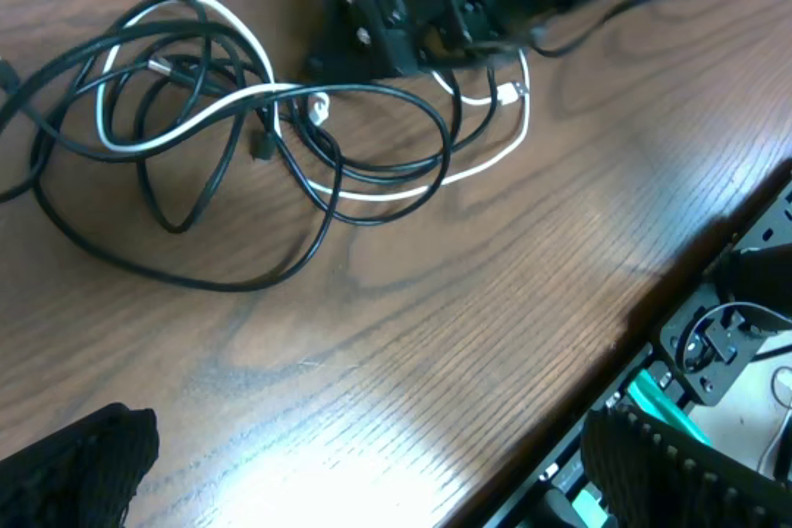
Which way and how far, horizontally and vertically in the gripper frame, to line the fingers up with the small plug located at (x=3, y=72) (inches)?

8.5 to the left, 2.0 up

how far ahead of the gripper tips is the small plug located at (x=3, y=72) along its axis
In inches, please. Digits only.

8.8

